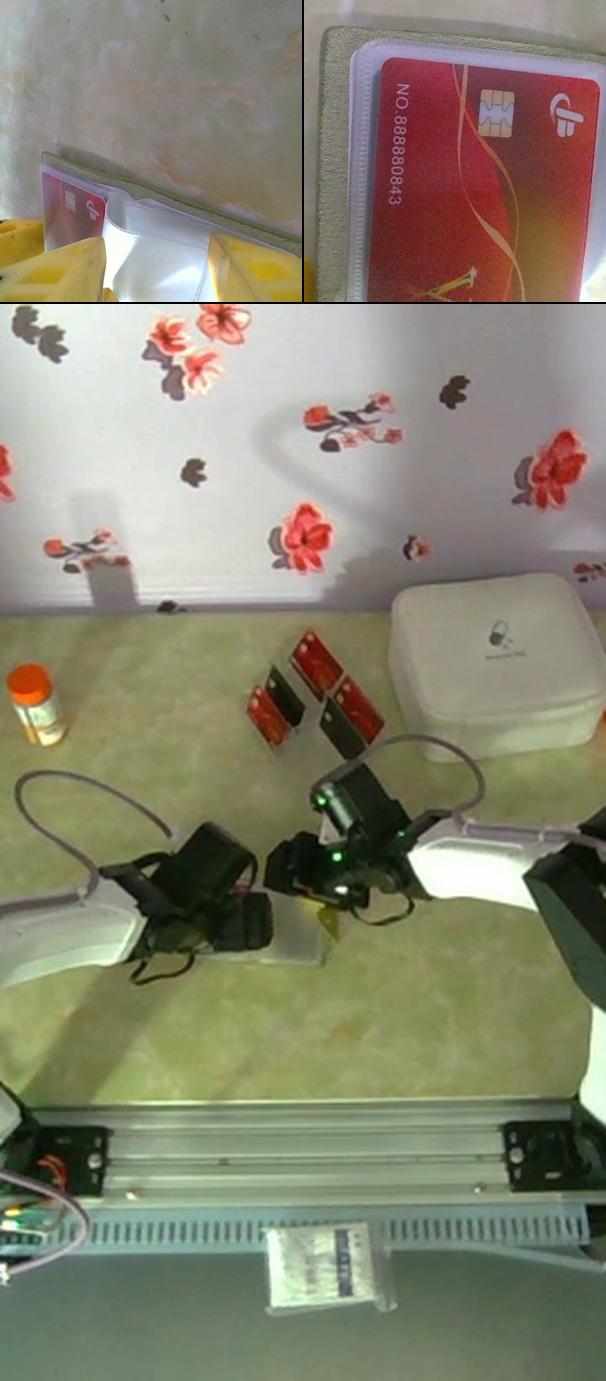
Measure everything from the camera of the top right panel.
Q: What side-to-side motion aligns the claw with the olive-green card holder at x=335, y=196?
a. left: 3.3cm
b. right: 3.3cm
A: a.
